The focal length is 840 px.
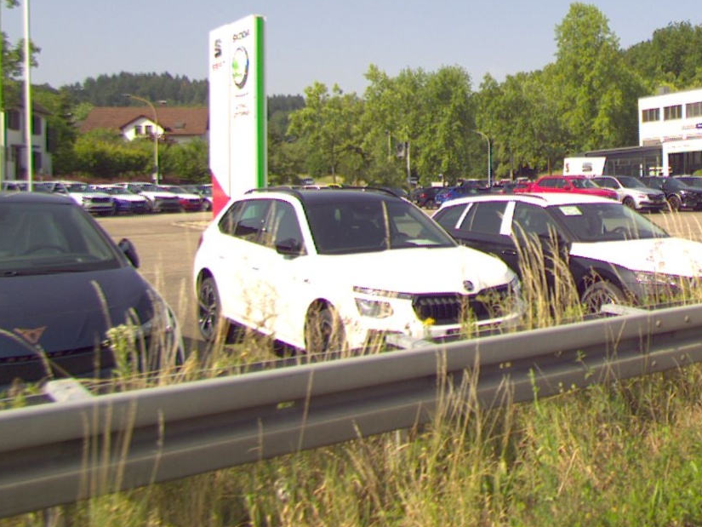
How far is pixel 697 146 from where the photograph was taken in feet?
211

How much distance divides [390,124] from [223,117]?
46.9m

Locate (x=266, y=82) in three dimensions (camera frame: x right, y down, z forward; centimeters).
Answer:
(-236, -509, 2510)

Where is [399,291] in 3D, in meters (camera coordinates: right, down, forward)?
(0.40, 0.21, 6.68)

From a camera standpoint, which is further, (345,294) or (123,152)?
(123,152)

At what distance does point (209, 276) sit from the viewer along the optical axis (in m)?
9.34

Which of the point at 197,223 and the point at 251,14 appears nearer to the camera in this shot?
the point at 197,223

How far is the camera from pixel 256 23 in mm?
24842

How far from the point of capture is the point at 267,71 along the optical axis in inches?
987

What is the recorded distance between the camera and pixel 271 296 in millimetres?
7900

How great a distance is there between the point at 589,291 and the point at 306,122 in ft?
193

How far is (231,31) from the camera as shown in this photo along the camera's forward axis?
2634 centimetres

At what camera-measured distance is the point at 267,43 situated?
987 inches

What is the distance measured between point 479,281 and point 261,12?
65.3 ft

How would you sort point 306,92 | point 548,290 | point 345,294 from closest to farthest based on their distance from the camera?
point 345,294
point 548,290
point 306,92

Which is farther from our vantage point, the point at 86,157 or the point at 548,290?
the point at 86,157

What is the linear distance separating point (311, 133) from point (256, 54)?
41.5 m

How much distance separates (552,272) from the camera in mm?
8695

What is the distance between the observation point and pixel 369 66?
243 feet

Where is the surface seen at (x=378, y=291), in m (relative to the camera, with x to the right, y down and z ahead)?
(0.23, 0.20, 6.58)

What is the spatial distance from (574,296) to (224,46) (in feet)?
68.5

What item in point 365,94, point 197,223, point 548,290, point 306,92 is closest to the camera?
point 197,223

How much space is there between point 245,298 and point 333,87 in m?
61.2
